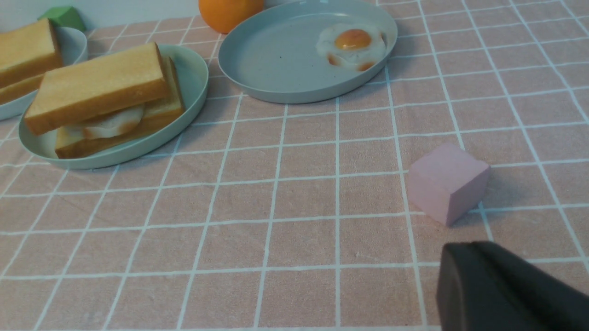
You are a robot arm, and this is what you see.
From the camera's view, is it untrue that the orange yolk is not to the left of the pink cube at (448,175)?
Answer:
yes
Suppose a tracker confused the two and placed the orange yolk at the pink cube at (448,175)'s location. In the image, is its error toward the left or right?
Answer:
right
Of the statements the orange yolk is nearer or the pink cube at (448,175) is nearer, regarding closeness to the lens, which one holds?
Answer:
the pink cube is nearer
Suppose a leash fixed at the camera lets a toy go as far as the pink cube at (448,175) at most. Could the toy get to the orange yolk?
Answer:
no
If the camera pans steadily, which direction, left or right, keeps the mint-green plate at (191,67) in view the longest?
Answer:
left
